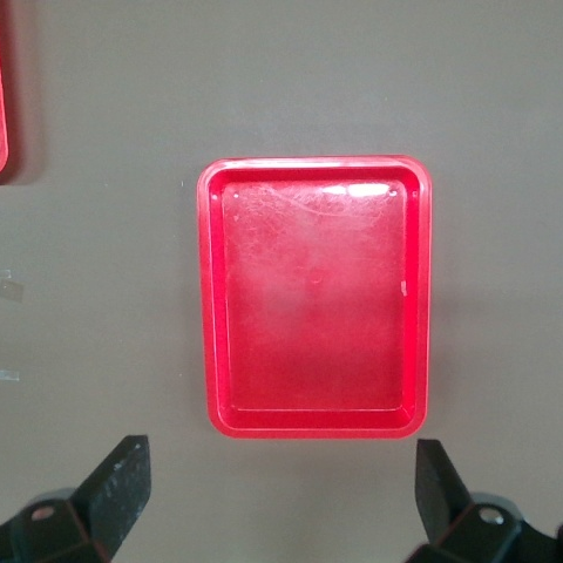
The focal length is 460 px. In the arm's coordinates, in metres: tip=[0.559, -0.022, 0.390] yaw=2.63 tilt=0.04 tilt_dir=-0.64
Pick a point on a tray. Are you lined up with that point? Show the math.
Tray: at (316, 243)
Spot straight below the gripper: (318, 296)
Offset right in the image ≈ -0.002 m
Offset up in the image ≈ 0.064 m
Image right, in the arm's axes = (cos(yaw), sin(yaw)) = (cos(2.63), sin(2.63)) = (-0.872, 0.490)
Image up, in the arm's axes = (-sin(yaw), cos(yaw)) = (-0.490, -0.872)
Move = offset right · image right + offset up · image up = -0.002 · (-0.872, 0.490) + 0.064 · (-0.490, -0.872) = (-0.030, -0.057) m
New position = tip + move = (0.559, -0.022) + (-0.030, -0.057) = (0.529, -0.079) m
Length of the move = √((-0.030)² + (-0.057)²) = 0.064 m
Lined up (within 0.02 m)? 0.064 ≥ 0.02, so no
